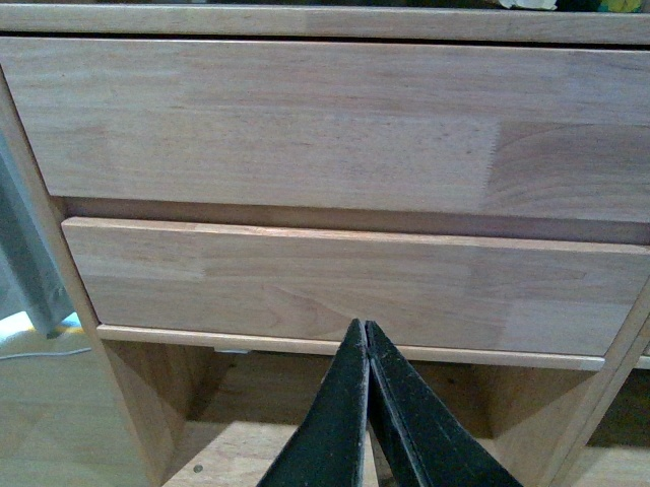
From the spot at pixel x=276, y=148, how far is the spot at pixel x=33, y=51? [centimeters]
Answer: 19 centimeters.
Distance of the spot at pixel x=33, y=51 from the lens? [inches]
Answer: 12 inches.
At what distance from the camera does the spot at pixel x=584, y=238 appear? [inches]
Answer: 14 inches.
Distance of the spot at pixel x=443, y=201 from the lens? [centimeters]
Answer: 34 centimeters.
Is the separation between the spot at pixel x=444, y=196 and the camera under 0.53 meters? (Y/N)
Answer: Y.
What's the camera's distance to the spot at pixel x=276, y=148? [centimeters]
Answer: 33 centimeters.
